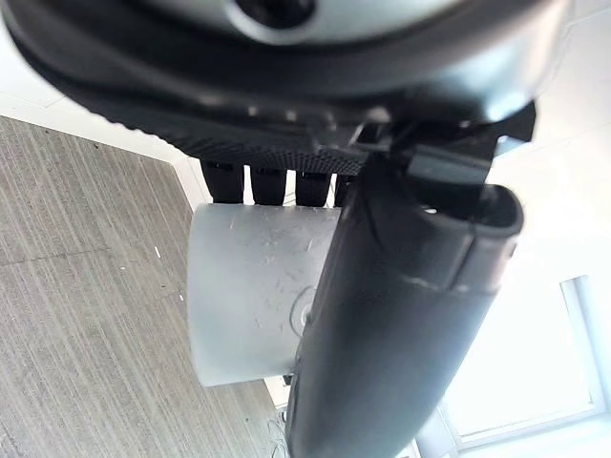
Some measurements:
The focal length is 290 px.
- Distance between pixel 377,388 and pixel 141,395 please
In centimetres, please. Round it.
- 84 cm
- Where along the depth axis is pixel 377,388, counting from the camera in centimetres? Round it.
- 7 cm
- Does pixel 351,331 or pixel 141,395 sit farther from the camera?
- pixel 141,395
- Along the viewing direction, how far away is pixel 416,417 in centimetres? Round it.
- 7 cm
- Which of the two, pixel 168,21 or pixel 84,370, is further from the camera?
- pixel 84,370
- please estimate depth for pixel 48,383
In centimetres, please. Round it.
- 53 cm
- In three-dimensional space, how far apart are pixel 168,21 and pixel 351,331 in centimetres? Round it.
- 6 cm
